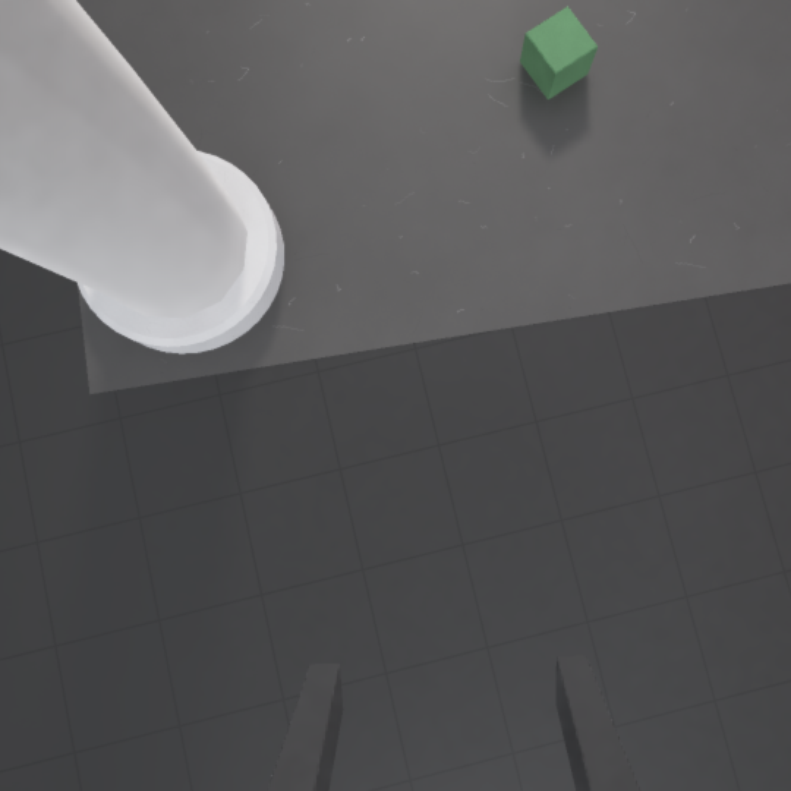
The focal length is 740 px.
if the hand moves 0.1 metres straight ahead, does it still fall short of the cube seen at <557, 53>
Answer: Yes.
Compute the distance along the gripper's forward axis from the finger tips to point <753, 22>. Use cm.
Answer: 28.2 centimetres.
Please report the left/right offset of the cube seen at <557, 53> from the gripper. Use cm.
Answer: 5.3 centimetres to the right.
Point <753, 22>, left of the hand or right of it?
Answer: Right.
